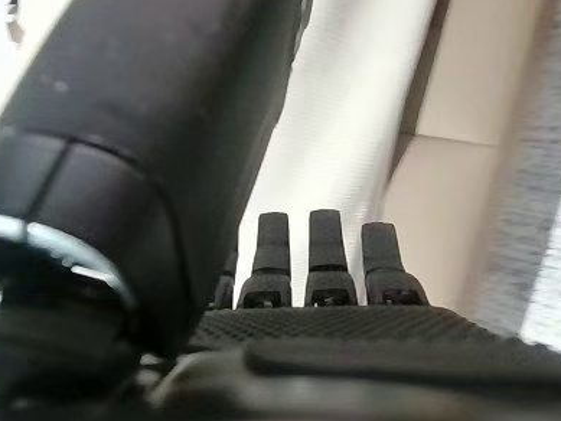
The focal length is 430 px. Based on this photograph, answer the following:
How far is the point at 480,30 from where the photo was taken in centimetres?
41.0

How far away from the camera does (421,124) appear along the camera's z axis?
0.439 metres

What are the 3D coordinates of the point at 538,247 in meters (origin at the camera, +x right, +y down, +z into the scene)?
(0.384, 0.054, 0.670)

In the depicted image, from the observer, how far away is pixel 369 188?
37.6cm

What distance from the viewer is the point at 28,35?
38.0cm

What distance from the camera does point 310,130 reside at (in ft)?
1.120

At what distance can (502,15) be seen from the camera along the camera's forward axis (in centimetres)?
40.6

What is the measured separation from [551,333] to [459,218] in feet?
1.162

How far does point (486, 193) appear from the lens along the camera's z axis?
0.453m

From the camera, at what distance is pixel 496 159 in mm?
442

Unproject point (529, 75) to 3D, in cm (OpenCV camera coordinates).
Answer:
(23.6, -12.9, 42.2)

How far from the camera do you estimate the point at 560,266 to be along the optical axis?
657mm

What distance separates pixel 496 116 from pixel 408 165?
0.092 m

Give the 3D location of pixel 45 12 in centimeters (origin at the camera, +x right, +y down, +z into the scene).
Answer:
(-20.0, -16.9, 36.6)
